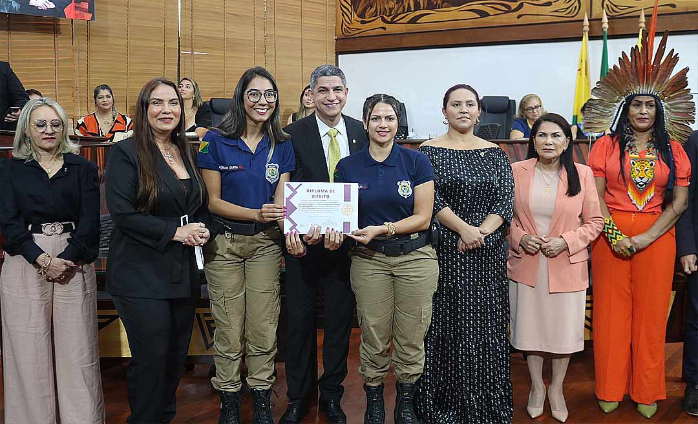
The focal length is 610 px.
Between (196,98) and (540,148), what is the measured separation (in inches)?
151

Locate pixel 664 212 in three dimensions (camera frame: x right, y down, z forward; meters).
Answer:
(1.53, 0.00, 2.94)

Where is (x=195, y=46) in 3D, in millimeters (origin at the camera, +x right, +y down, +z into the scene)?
(-2004, -2164, 7918)

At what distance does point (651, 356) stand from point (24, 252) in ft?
9.45

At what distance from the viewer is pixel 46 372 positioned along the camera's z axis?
2537 millimetres

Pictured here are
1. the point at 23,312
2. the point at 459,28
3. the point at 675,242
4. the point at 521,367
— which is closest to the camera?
the point at 23,312

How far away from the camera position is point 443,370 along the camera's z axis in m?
2.76

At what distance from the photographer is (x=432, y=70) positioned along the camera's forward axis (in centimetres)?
835

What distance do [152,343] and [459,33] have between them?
6798 mm

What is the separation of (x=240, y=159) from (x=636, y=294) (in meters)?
2.00

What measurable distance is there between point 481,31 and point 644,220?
563cm

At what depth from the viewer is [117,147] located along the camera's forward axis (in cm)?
234

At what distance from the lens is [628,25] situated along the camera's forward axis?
7.33m

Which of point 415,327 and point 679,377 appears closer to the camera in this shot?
point 415,327

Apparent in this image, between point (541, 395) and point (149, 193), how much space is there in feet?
6.73

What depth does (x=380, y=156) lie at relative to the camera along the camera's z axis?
255 cm

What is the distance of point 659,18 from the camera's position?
23.4ft

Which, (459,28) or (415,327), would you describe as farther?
(459,28)

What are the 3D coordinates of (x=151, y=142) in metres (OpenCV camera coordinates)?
(-0.77, -0.27, 2.37)

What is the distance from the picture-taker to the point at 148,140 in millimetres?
2365

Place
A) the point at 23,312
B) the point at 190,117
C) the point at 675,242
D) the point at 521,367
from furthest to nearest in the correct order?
the point at 190,117 → the point at 521,367 → the point at 675,242 → the point at 23,312

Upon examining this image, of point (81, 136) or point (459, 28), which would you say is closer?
point (81, 136)

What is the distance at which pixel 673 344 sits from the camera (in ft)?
13.4
